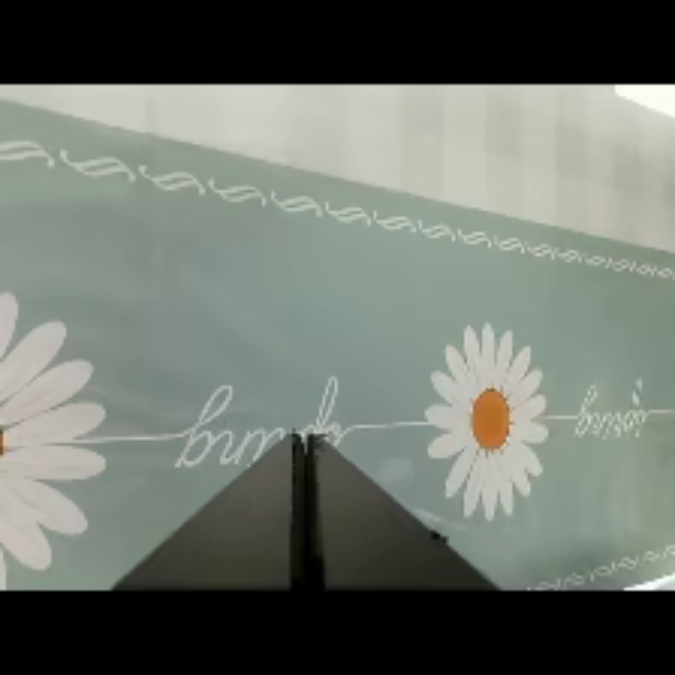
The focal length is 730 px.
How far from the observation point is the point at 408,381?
0.424 m

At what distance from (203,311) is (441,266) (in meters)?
0.171

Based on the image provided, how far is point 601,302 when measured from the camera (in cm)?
55.7

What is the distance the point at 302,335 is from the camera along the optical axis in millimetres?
378

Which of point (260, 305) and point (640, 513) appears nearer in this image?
point (260, 305)

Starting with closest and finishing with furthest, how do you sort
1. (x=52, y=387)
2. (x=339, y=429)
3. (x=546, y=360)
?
(x=52, y=387)
(x=339, y=429)
(x=546, y=360)

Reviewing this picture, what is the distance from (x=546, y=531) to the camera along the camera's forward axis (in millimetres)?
498

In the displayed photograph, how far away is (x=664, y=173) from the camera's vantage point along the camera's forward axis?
62.7 centimetres

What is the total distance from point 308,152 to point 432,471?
19.9 cm

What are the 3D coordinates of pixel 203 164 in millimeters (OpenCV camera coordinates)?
(-53, -89, 346)

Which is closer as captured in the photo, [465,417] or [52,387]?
[52,387]

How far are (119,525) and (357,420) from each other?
0.470 ft

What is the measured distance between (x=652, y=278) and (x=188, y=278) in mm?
435

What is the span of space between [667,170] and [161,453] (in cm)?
52.6

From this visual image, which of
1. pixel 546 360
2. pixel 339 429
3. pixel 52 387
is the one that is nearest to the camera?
pixel 52 387

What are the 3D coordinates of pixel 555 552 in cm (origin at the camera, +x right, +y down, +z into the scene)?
(16.7, 14.2, 50.2)

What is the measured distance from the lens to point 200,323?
341 millimetres

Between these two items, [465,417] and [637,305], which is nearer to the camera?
[465,417]

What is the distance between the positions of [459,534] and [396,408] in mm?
94

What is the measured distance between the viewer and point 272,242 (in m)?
0.369

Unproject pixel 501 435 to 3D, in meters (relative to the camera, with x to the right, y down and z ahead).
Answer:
(0.123, 0.057, 0.475)

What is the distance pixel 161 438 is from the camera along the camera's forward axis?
0.326 meters

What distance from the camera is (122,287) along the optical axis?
0.318 meters
